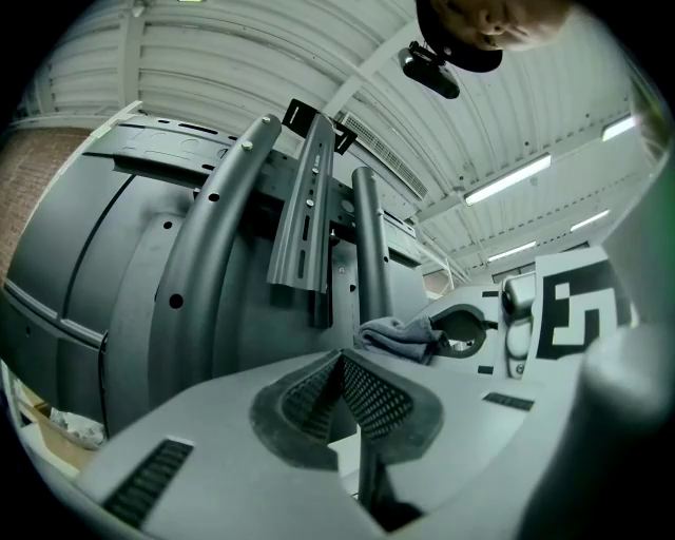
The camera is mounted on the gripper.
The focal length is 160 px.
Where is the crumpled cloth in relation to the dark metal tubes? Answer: Near their lower ends
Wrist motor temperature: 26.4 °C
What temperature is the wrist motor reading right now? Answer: The wrist motor is reading 26.4 °C.
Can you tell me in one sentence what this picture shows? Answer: A fisheye view from a gripper shows a large dark panel with metal tubes and brackets attached, a crumpled grey cloth, and part of a person's face under a white ceiling with strip lights.
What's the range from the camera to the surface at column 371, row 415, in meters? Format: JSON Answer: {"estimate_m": 0.071}
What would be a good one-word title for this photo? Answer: Workshop
